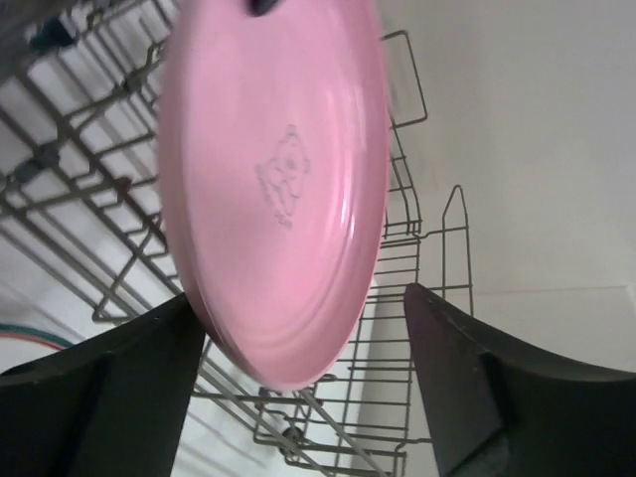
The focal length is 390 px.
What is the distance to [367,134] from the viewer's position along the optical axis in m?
0.249

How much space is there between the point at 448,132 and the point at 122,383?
24.06 inches

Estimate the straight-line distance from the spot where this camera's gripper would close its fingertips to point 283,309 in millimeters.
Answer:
33

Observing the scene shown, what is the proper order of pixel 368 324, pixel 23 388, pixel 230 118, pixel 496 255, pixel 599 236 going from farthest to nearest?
1. pixel 368 324
2. pixel 496 255
3. pixel 599 236
4. pixel 230 118
5. pixel 23 388

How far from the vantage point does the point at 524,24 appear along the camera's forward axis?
0.481 metres

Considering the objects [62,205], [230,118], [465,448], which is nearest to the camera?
[465,448]

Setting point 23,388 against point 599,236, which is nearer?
point 23,388

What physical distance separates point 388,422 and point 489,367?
0.757m

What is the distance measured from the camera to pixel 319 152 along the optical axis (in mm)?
207

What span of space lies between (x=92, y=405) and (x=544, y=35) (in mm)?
598

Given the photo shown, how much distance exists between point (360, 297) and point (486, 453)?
15.4 cm

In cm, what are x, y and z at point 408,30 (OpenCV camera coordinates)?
(11.7, -27.8, 51.4)

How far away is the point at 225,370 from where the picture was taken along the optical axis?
412 millimetres

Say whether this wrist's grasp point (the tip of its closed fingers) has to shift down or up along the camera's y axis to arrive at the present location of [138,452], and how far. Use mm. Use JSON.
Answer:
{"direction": "down", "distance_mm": 31}

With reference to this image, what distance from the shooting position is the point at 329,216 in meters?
0.222

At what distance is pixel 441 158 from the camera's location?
2.117 feet

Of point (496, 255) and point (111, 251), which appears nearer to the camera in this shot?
point (111, 251)

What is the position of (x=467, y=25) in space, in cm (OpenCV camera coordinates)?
(18.8, -27.5, 49.5)

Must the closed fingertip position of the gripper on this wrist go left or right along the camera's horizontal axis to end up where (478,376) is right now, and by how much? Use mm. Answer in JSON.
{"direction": "right", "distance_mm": 38}

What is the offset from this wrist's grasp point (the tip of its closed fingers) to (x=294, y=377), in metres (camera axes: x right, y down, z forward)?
(-0.005, 0.038, 0.015)

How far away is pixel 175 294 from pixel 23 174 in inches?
5.79

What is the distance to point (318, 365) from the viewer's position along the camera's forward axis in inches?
7.08

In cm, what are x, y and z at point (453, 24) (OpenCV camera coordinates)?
(17.1, -27.8, 49.8)

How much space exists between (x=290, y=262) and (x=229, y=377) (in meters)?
0.278

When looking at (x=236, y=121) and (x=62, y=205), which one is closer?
(x=236, y=121)

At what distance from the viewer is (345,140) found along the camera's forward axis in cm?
23.3

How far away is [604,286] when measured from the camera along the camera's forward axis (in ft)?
2.530
